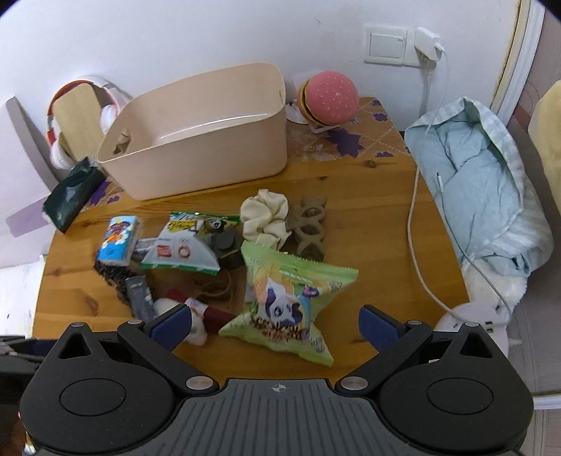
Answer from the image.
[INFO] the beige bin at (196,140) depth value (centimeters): 30.5
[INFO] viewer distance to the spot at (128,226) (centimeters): 32.0
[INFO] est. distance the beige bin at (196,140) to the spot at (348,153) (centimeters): 25.0
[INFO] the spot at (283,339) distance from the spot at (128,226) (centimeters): 24.7
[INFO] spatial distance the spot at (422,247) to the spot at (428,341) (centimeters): 29.3
